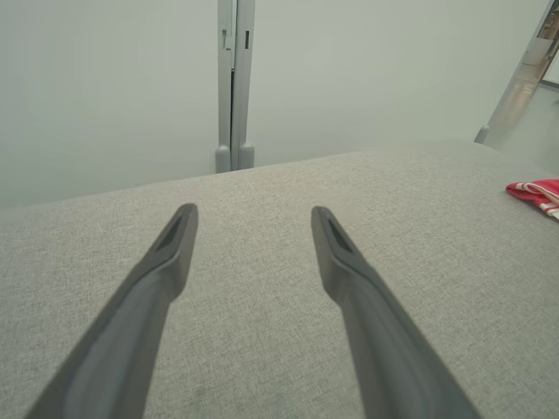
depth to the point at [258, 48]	24.2 inches.
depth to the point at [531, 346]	9.0 inches.
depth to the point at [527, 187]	15.5 inches.
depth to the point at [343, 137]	34.5 inches.
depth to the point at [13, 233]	9.5 inches.
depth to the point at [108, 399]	1.9 inches.
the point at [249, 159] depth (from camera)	30.2 inches.
